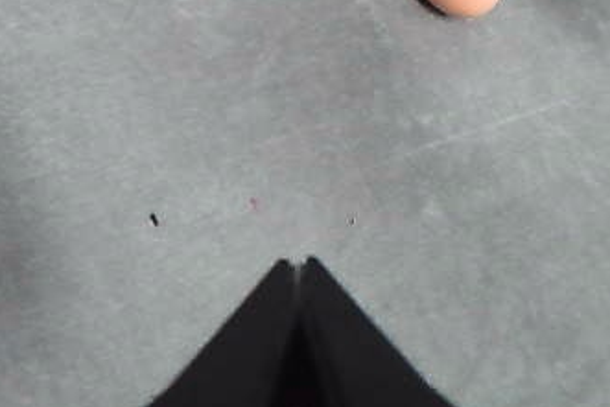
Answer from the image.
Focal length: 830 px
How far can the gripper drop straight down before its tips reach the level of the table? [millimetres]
around 194 millimetres
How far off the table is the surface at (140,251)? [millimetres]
around 0 millimetres
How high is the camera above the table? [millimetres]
around 304 millimetres
